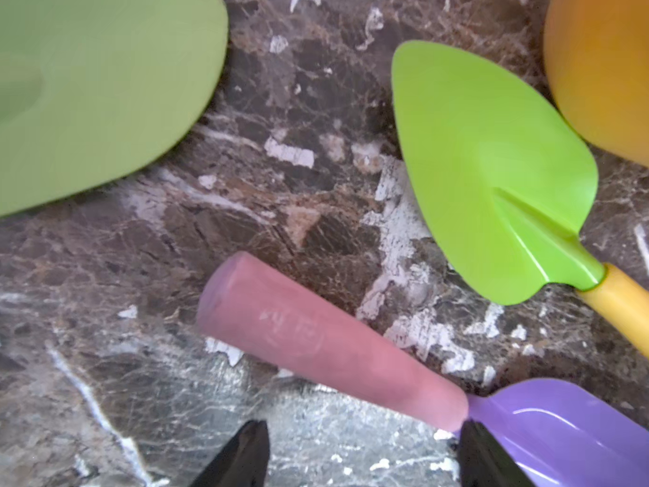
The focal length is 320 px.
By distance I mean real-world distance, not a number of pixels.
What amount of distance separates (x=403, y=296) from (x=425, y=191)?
1.61 inches

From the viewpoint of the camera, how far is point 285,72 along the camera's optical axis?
119mm

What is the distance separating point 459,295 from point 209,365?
10.2 cm

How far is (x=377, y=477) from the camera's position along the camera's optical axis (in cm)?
13.1

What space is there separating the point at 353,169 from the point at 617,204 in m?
0.12

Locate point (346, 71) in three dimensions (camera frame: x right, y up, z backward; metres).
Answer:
(0.009, 0.059, -0.119)

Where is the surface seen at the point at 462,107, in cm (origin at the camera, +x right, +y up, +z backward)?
(4.9, 4.5, -10.9)

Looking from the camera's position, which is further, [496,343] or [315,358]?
[496,343]

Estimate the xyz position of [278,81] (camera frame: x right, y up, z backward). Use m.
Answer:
(-0.016, 0.054, -0.119)

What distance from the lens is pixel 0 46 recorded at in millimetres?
112

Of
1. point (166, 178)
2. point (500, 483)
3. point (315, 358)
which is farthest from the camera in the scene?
point (166, 178)

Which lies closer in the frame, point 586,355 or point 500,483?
point 500,483

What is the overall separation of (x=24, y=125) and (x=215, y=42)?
0.06m

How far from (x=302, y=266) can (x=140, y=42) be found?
86mm

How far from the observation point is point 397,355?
4.41 inches

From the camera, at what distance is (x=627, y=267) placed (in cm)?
12.7

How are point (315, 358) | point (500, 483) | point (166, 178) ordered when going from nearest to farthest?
point (500, 483) < point (315, 358) < point (166, 178)

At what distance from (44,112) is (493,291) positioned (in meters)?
0.16

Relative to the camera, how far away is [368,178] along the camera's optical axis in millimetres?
122

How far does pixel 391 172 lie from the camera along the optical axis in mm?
122

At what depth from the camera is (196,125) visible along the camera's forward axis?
0.394 feet

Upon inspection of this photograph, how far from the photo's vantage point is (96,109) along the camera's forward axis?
115 mm

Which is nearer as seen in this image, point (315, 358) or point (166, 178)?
point (315, 358)
